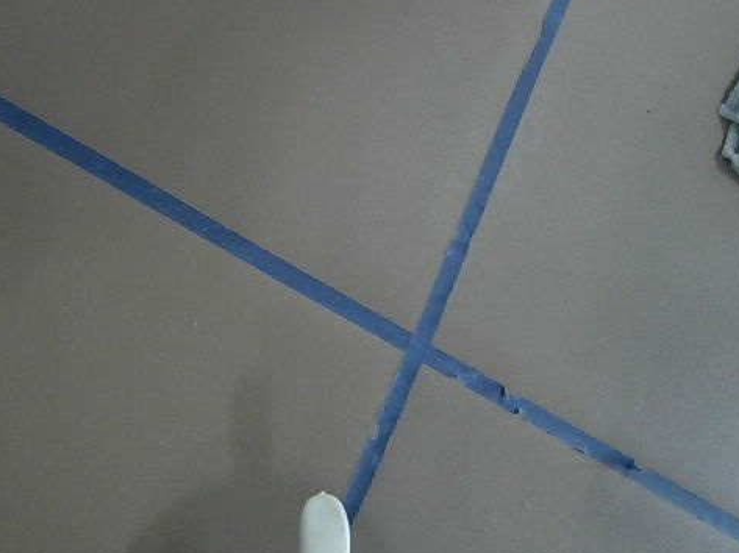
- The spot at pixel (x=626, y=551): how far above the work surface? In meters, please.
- 0.000 m
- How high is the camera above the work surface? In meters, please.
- 0.319 m
